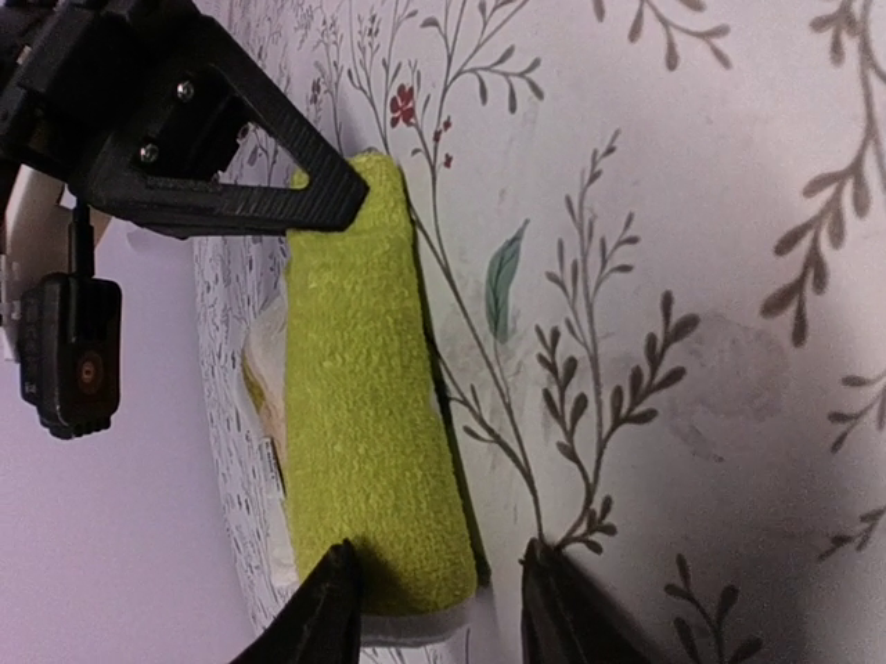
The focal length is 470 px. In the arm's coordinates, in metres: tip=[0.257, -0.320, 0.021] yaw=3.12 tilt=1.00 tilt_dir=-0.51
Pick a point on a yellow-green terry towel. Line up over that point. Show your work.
Yellow-green terry towel: pixel (370, 469)
Where the gripper would land: (452, 560)
Gap right in the image ~ -0.017 m
Gap up in the image ~ 0.019 m
Image right, in the arm's axes = (cos(yaw), sin(yaw)) = (cos(3.12), sin(3.12)) = (-1.000, 0.022)
Image up, in the arm's axes = (-sin(yaw), cos(yaw)) = (-0.022, -1.000)
Move = gap right * image right + gap up * image up = -0.017 * (-1.000, 0.022) + 0.019 * (-0.022, -1.000) = (0.017, -0.019) m
Target = tip + move = (0.257, -0.320) + (0.017, -0.019) = (0.274, -0.339) m
Length of the move = sqrt(0.017**2 + (-0.019)**2) = 0.025 m
Lined up before moving (within 0.02 m)? 0.025 >= 0.02, so no
